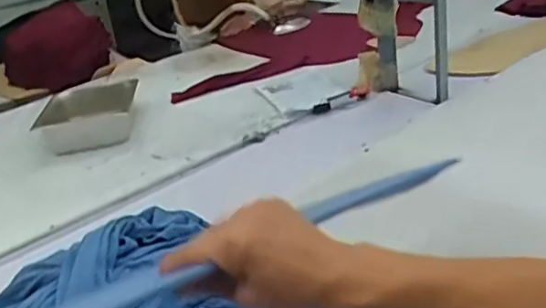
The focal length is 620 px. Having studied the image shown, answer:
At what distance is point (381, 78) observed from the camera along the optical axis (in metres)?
1.686

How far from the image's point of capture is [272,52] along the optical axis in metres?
2.107

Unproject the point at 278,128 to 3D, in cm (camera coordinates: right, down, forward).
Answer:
(1.3, -6.6, 161.3)

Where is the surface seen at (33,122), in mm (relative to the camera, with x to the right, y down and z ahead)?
(-622, -81, 1614)

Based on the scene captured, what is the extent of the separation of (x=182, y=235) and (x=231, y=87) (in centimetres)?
86.6

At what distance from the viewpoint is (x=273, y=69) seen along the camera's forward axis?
1.984m

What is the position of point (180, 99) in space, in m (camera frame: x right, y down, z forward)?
(-0.278, -0.165, 1.867)

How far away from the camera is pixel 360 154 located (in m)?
1.435

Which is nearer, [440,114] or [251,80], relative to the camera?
[440,114]

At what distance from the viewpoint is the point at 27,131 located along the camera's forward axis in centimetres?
160.4

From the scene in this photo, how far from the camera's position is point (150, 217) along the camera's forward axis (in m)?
1.113

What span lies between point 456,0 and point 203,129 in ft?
4.433

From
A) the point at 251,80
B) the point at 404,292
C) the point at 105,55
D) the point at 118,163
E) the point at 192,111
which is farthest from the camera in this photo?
the point at 105,55

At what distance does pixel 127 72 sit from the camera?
7.107 feet

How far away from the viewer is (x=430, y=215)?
1138mm

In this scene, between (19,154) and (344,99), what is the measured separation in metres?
0.862

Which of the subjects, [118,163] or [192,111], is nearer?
[118,163]

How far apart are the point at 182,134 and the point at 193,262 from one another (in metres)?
1.153

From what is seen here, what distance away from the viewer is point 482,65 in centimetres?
172.9

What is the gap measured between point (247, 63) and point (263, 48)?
80 mm

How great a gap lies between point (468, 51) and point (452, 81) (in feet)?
0.467

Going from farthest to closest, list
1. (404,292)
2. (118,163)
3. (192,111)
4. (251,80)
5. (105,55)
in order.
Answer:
(105,55) > (251,80) > (192,111) > (118,163) > (404,292)

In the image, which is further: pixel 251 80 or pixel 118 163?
pixel 251 80
